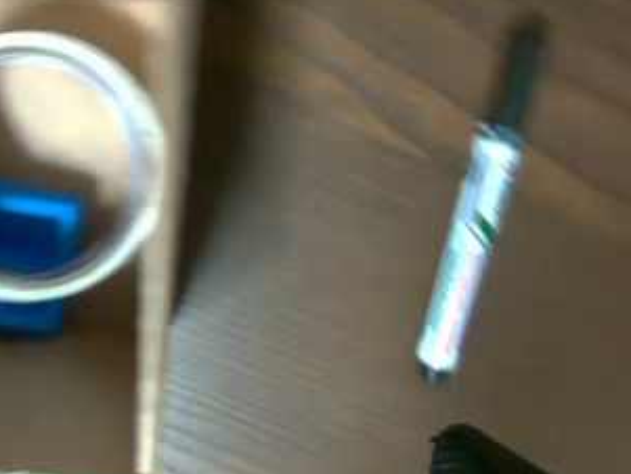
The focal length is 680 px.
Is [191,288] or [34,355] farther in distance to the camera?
[191,288]

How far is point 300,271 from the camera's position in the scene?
28.3 centimetres

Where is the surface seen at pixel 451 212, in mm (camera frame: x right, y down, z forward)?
(52, -10, 285)

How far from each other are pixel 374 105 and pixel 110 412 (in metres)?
0.148

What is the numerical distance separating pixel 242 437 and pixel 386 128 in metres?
0.146

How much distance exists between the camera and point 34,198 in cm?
23.8

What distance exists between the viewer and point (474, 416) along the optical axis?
1.035 ft

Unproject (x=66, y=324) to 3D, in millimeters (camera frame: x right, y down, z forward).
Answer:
(-100, 35, 262)

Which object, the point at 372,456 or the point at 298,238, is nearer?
the point at 298,238

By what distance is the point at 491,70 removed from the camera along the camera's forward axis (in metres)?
0.269

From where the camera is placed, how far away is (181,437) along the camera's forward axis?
0.975 ft

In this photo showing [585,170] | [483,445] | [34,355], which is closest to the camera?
[483,445]

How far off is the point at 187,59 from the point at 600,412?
0.234 metres

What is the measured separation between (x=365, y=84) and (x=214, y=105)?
0.188 ft

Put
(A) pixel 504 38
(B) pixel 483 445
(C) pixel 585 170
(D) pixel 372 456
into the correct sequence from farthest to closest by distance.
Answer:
1. (D) pixel 372 456
2. (C) pixel 585 170
3. (A) pixel 504 38
4. (B) pixel 483 445

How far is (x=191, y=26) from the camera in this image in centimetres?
24.5

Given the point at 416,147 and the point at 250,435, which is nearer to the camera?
the point at 416,147

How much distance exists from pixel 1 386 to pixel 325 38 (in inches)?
6.75

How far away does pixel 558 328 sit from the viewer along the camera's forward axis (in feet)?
1.011

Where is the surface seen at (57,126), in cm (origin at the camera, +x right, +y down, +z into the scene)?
(-9.8, -4.2, 24.7)

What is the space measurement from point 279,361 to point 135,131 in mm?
118

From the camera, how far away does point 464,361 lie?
0.306 metres

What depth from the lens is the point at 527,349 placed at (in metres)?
0.309
